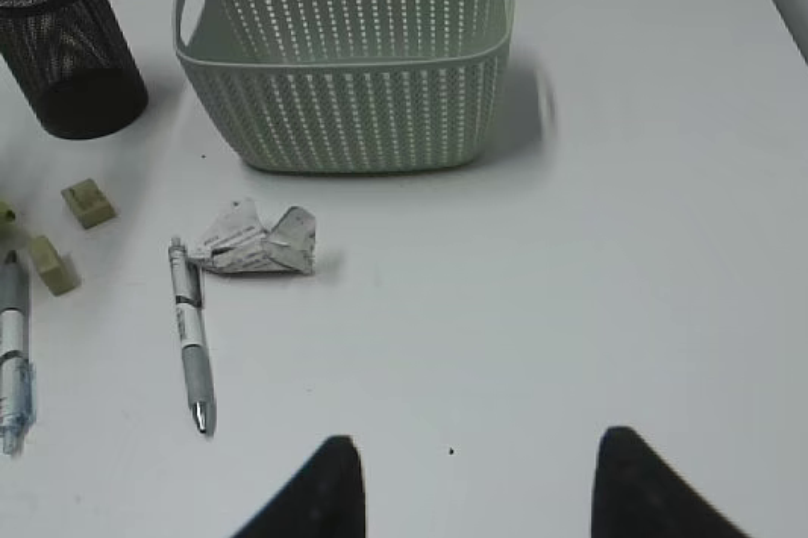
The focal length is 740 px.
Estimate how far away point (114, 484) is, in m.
0.365
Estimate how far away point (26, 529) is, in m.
0.352
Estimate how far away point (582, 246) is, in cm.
45.7
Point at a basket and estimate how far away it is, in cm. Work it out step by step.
Location: (344, 79)
Edges: (191, 84), (501, 84)
Apparent size = 501 - 191 = 310 px
Real size: about 18.5 cm
Depth = focal length * real size / apparent size = 740 * 18.5 / 310 = 44.2 cm
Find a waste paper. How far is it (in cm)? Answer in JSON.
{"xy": [258, 241], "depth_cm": 44.5}
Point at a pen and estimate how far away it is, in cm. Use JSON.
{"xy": [188, 337], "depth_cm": 41.8}
